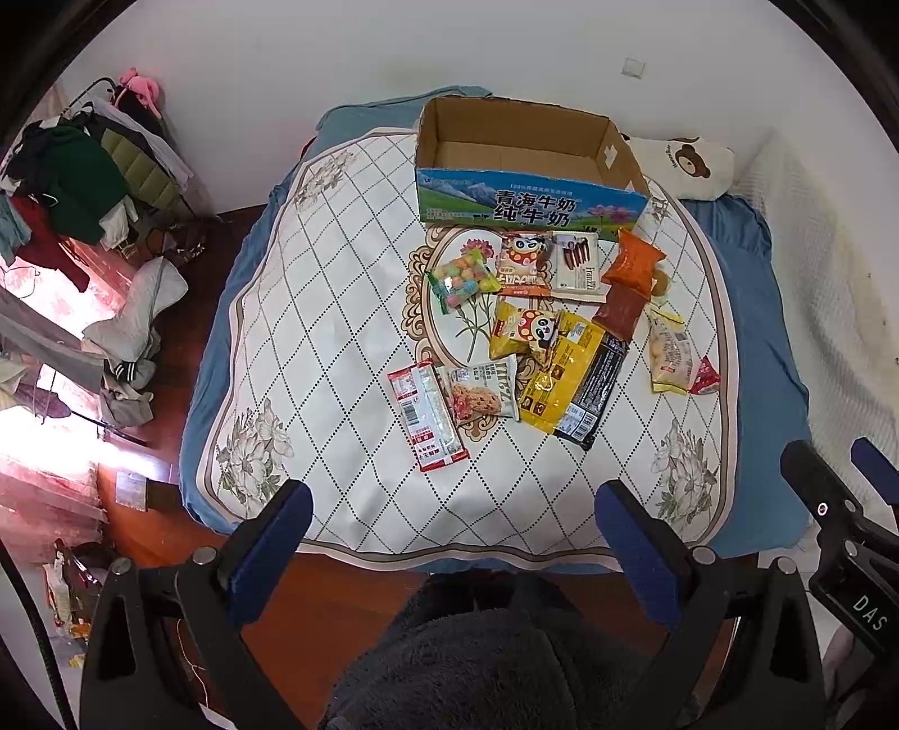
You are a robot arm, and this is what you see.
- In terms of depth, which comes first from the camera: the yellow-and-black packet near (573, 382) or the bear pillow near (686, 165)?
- The yellow-and-black packet sits closer.
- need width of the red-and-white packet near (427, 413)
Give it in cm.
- It measures about 5.1 cm.
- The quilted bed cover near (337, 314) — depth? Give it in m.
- It's about 0.385 m away.
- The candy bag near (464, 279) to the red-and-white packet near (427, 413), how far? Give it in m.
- About 0.162 m, straight-line.
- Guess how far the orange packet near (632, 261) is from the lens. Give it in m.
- Roughly 0.388 m from the viewpoint.
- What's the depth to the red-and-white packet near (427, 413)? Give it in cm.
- Roughly 36.3 cm.
